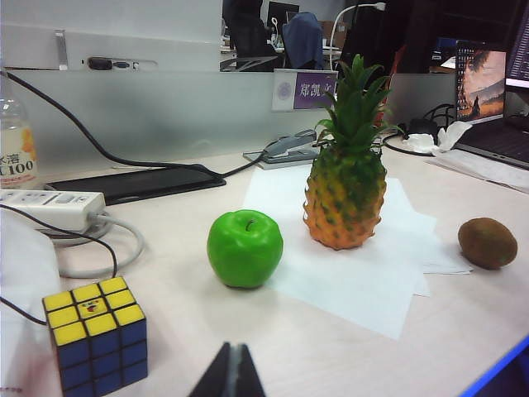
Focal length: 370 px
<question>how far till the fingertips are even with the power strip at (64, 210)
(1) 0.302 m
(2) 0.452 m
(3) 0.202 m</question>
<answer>1</answer>
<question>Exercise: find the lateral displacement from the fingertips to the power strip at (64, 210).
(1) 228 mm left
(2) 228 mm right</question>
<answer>1</answer>
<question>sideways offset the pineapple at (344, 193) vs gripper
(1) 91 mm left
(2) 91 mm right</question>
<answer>2</answer>
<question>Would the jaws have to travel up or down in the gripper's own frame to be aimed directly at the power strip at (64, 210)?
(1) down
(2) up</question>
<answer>1</answer>
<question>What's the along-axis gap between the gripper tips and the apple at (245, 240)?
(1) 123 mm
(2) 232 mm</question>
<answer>2</answer>
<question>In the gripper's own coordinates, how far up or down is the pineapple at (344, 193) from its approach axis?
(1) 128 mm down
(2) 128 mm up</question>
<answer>1</answer>
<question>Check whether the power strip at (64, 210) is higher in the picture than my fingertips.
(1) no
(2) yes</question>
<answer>2</answer>
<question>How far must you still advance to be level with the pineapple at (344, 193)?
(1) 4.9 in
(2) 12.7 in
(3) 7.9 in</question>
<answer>2</answer>
